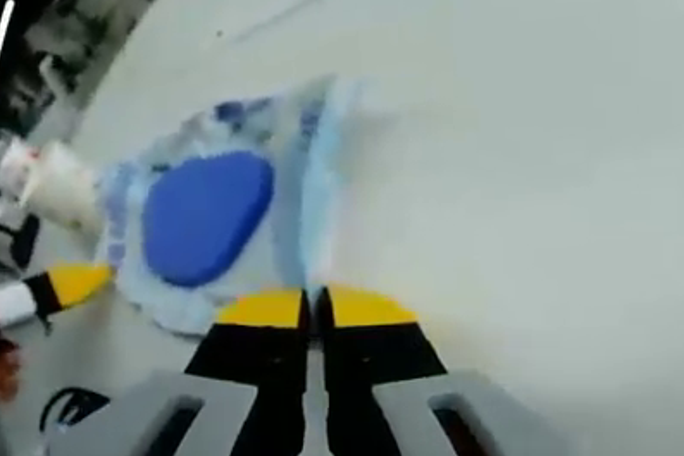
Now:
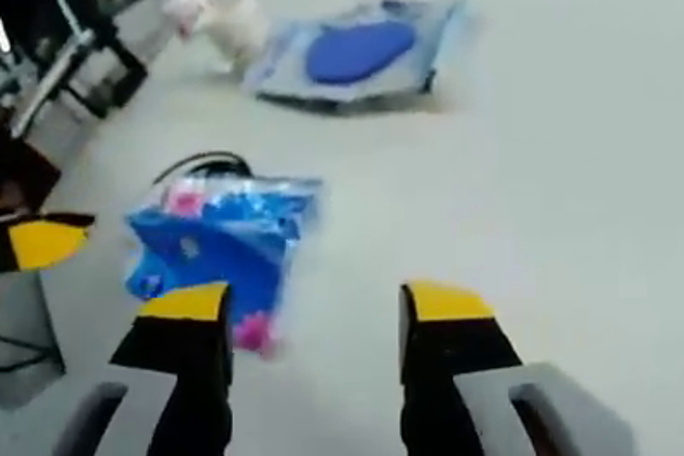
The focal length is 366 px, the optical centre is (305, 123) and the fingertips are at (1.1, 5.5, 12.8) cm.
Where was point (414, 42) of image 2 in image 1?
[271, 195]
